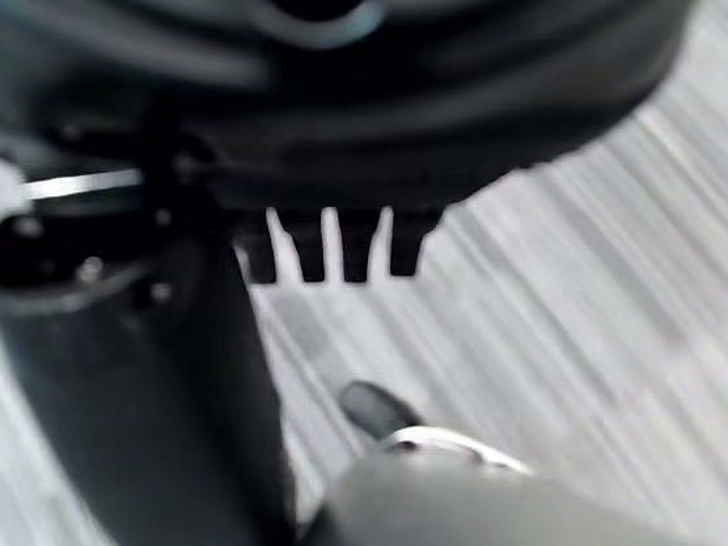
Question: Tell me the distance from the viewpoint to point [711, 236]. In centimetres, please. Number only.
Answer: 64.5

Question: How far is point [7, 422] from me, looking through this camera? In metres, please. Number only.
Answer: 0.586

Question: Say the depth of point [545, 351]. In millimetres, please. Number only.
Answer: 602

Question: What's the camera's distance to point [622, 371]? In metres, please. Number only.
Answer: 0.598

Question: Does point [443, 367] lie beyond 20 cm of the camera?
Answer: Yes.

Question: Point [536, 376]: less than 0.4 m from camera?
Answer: No.

